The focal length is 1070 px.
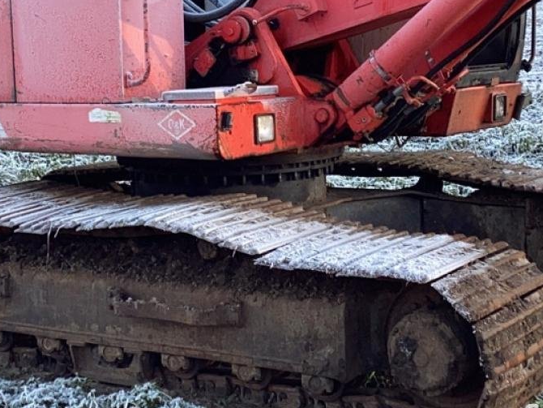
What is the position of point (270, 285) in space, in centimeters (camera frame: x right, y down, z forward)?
(-1, 34, 443)

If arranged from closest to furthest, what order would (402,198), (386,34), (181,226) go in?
(181,226), (386,34), (402,198)

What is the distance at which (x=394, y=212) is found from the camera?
5.83m

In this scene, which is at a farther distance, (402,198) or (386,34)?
(402,198)

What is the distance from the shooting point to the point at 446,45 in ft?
15.3

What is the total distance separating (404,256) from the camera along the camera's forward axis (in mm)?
3922

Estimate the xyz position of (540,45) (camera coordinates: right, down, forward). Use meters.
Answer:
(3.86, -2.27, 15.26)

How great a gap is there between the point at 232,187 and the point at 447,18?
1307 millimetres

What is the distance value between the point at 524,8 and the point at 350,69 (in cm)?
84

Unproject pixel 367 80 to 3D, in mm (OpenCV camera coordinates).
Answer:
(418, -537, 4626)

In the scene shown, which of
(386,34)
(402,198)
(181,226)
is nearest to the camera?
(181,226)

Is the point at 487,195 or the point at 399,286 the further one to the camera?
the point at 487,195

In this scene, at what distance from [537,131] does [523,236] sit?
401 cm

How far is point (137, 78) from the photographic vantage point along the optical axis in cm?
457

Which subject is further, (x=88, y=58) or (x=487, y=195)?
(x=487, y=195)

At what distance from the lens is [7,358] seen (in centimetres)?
520

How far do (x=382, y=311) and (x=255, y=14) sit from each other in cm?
148

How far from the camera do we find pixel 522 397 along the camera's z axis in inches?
153

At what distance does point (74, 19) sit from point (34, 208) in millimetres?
883

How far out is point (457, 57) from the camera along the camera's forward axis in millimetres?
4709

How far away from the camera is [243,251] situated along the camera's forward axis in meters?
3.97

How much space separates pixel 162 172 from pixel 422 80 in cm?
134

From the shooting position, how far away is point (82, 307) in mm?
4886
